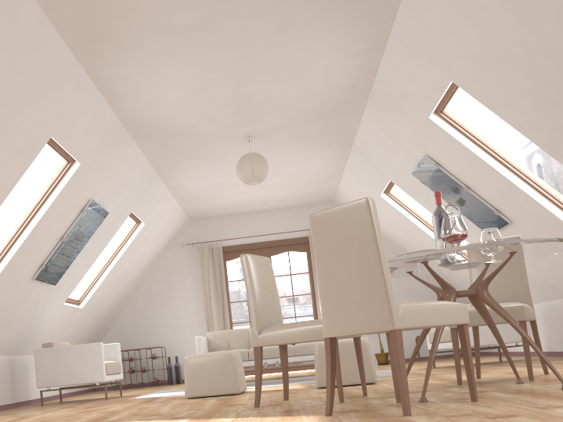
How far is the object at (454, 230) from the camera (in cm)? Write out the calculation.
Opposite edges: (453, 214), (453, 246)
True span ≈ 16.9 cm
Span in pixels = 246 - 214 = 32 px
Focal length ≈ 690 px
Distance from the camera = focal length · true span / span in pixels = 690 · 16.9 / 32 = 364.4 cm
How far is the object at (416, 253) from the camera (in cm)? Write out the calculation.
Opposite edges: (396, 256), (437, 251)
True span ≈ 22.5 cm
Span in pixels = √((437 - 396)² + (256 - 251)²) = 41 px
Distance from the camera = focal length · true span / span in pixels = 690 · 22.5 / 41 = 378.7 cm
